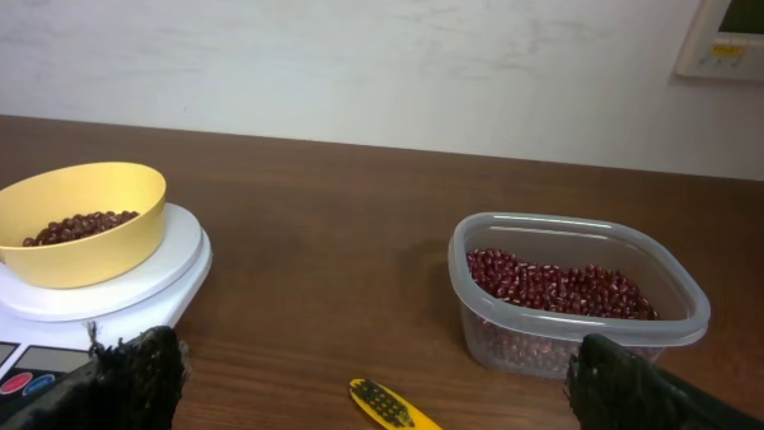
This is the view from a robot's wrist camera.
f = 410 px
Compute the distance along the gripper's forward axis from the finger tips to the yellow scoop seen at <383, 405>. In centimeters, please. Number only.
10.6
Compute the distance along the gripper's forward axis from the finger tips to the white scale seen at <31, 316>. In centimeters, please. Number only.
14.3
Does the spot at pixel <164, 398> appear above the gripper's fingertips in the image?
no
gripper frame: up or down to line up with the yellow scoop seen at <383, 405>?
down
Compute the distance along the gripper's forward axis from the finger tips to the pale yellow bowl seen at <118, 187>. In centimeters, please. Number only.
25.3
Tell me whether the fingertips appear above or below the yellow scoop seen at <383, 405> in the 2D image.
above
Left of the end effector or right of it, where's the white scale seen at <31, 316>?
left
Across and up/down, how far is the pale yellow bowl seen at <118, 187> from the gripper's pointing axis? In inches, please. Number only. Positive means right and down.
-9.0, 2.6
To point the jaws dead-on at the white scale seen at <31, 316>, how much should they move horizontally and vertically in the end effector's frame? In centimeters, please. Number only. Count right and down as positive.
-23.5, 11.2
